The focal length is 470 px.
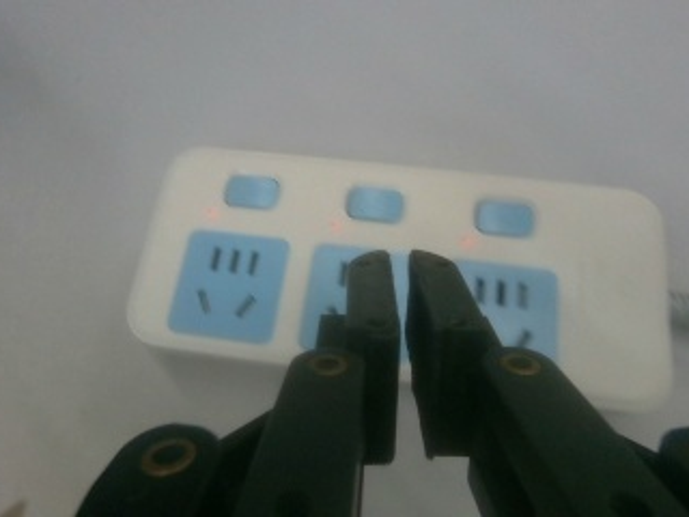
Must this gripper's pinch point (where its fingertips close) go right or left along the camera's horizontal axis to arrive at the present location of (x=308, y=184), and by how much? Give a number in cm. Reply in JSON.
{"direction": "left", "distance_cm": 2.4}

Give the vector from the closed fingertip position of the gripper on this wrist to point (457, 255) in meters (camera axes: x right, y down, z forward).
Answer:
(0.024, -0.007, 0.034)

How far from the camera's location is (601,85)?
0.639 ft

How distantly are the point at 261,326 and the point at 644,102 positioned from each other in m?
0.180

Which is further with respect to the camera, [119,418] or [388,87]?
[388,87]

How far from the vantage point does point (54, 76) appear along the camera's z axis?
21.8cm

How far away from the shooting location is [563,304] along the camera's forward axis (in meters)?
0.139

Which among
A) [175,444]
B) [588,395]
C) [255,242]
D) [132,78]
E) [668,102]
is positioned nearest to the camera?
[175,444]

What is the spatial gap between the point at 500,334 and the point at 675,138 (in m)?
0.122

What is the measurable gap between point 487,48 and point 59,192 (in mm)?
195

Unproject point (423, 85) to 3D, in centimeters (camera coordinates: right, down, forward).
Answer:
(3.4, -7.5, 20.1)

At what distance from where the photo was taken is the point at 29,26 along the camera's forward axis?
22.8 centimetres

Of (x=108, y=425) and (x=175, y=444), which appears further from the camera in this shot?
(x=108, y=425)

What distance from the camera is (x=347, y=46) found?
0.691 ft

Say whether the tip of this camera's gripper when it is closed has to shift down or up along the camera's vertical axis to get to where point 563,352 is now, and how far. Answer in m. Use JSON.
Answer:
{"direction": "down", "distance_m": 0.021}

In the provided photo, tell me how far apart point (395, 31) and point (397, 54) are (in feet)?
0.043

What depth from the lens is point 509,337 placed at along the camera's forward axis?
0.138 m

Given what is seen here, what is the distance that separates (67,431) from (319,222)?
11.8 cm

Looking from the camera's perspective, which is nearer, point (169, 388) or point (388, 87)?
point (169, 388)

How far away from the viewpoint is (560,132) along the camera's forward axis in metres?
0.190

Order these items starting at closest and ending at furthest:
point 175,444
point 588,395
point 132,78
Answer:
point 175,444, point 588,395, point 132,78

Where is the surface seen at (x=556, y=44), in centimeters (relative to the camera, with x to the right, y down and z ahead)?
(9.4, -9.5, 20.3)

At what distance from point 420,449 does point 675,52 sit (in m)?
0.197

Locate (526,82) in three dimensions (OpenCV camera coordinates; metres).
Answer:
(0.078, -0.075, 0.198)

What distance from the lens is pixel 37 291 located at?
0.187 metres

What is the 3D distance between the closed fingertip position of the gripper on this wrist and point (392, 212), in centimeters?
4.6

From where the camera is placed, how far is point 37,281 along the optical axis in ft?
0.617
